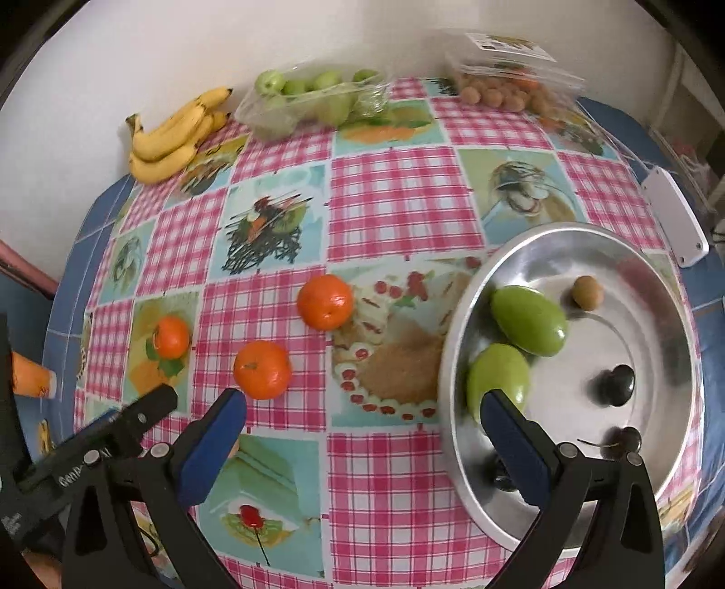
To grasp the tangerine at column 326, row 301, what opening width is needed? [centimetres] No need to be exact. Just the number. 3
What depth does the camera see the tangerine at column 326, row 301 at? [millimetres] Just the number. 166
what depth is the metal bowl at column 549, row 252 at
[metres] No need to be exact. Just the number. 0.16
